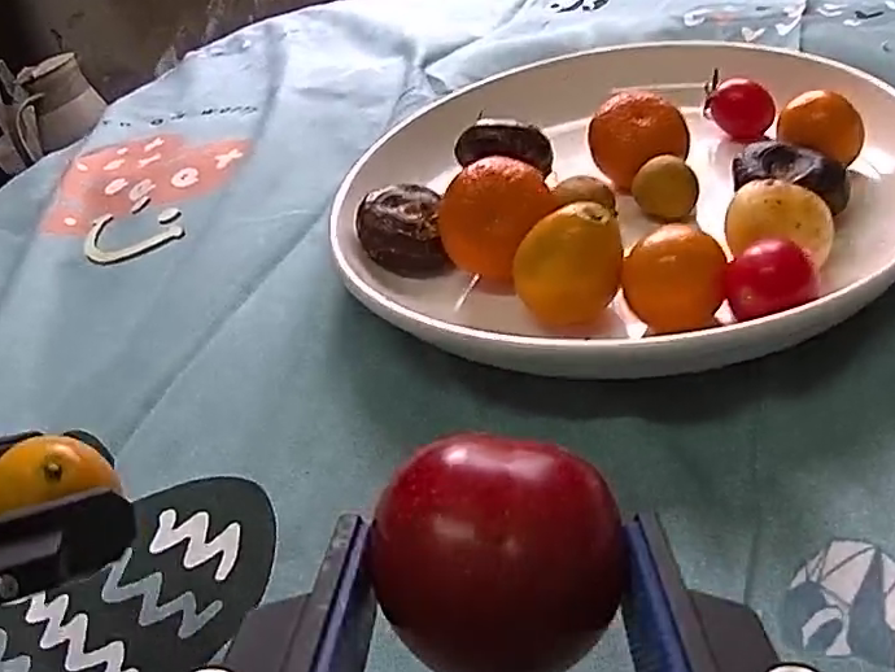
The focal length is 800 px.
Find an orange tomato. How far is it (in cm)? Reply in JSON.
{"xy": [677, 265], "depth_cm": 25.0}
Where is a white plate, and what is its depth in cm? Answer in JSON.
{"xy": [893, 217], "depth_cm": 28.2}
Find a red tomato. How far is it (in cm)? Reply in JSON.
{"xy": [497, 540], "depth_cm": 10.6}
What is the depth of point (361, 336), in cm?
31.3
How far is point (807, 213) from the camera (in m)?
0.257
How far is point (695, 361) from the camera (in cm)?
23.2
